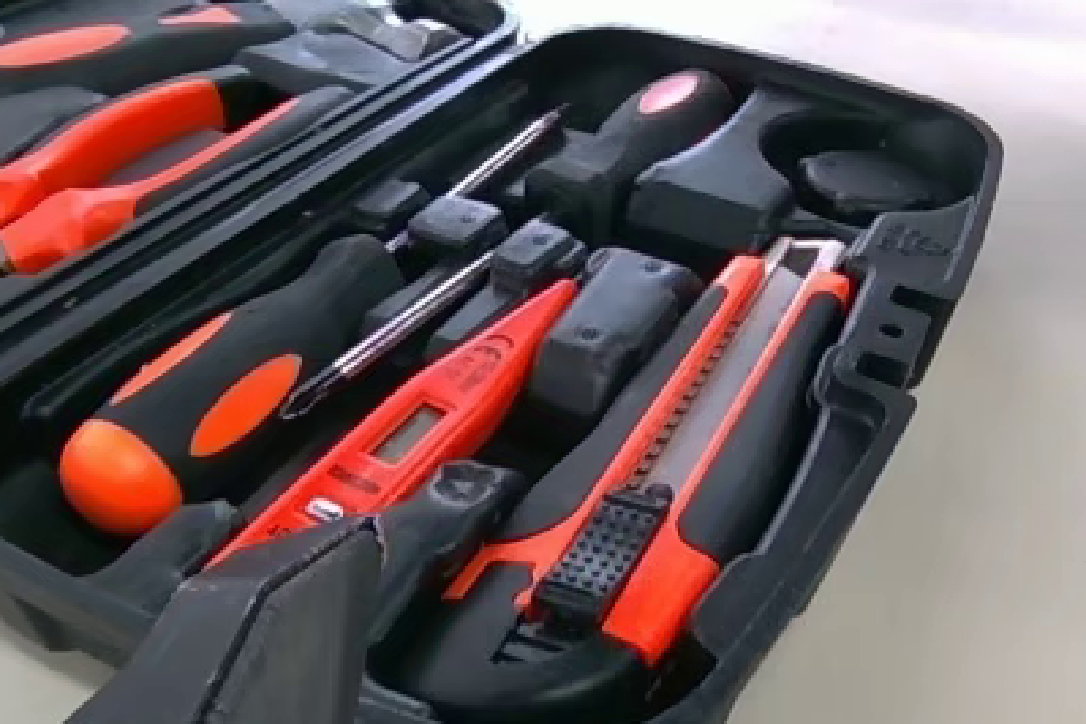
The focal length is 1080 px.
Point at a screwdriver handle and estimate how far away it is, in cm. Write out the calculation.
Pixel: (178, 428)
Edge pixels: (188, 334), (269, 419)
Apparent size = √((269 - 188)² + (419 - 334)²) = 117 px
Physical size ≈ 2.2 cm
Depth = focal length × physical size / apparent size = 1080 × 2.2 / 117 = 20.3 cm
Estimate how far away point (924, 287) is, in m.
0.229
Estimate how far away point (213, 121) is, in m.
0.283
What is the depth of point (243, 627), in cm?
7.4
